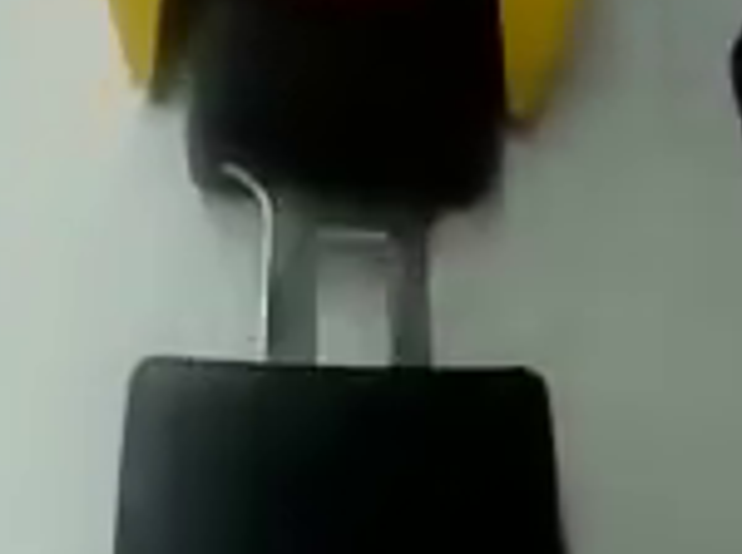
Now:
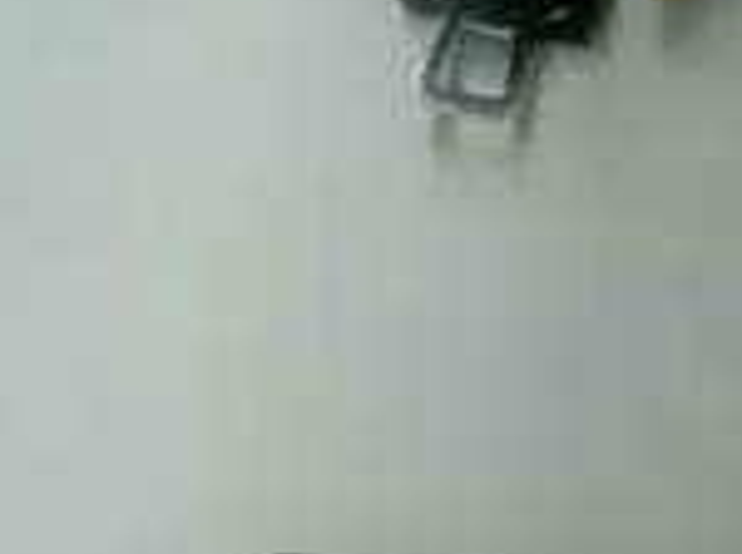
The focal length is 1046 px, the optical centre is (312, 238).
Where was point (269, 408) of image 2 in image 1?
[128, 240]
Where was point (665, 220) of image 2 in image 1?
hidden
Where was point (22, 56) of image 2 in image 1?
out of view
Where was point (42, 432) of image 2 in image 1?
out of view
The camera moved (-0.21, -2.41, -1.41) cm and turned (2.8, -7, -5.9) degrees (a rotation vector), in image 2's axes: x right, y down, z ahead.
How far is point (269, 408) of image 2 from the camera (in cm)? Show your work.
Same point in image 1: (128, 240)
Lens distortion: small
With the camera's turn undone = (128, 240) rotated by (-2.8, 7, 5.9) degrees = (255, 279)
Disparity in y = 279 − 408 = -129 px
Pixels from centre = 279 − 238 = 41 px
Depth = (focal length × move down − pixels from centre × move ahead) ÷ disparity = (1046 × (-2.41) − 41 × (-1.41)) ÷ (-129) = (-2520.86 − (-57.81)) ÷ (-129) = -2463.05 ÷ (-129) = 19.1 cm
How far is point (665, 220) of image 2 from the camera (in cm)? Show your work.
Same point in image 1: hidden, so can't triangulate
Estimated depth ≈ 21.6 cm
